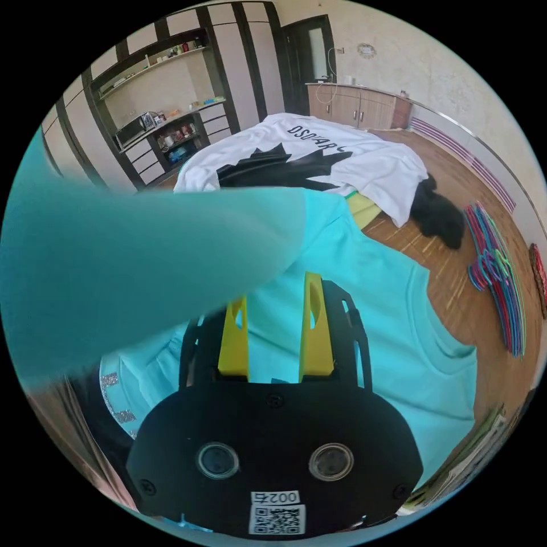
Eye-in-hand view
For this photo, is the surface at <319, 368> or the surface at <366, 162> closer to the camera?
The surface at <319, 368>.

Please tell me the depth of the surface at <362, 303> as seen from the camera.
22.1 cm.

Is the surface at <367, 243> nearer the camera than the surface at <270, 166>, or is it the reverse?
The surface at <367, 243>.

